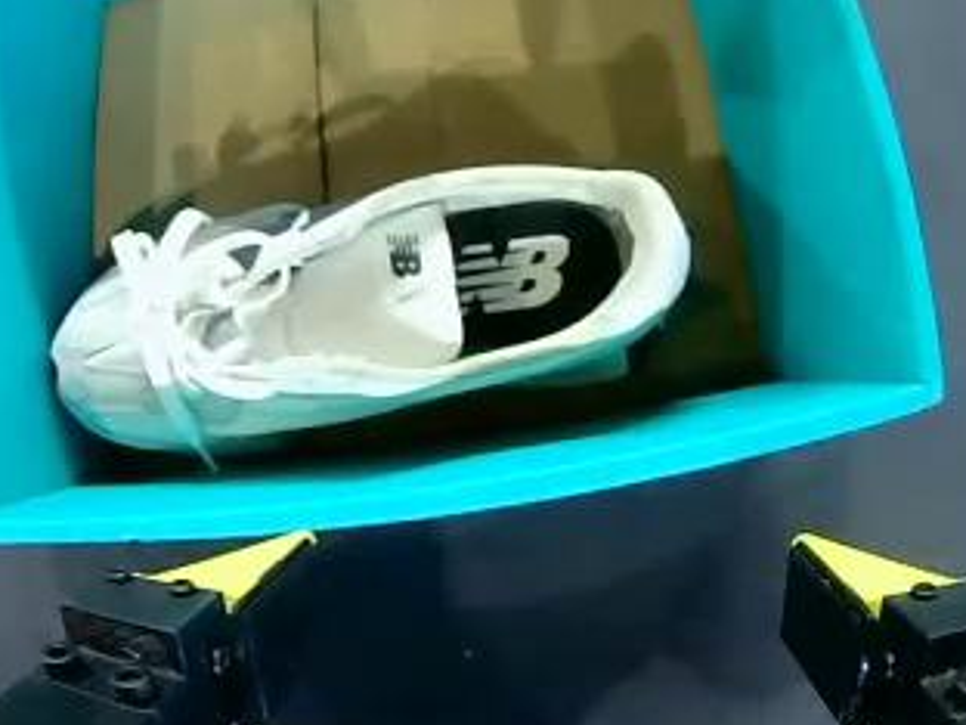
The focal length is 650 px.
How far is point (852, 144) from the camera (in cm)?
21.7
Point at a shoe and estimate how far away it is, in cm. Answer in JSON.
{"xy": [224, 336], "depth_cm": 22.1}
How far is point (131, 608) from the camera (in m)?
0.064
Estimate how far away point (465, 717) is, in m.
0.300
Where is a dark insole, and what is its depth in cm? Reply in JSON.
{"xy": [534, 261], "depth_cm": 27.3}
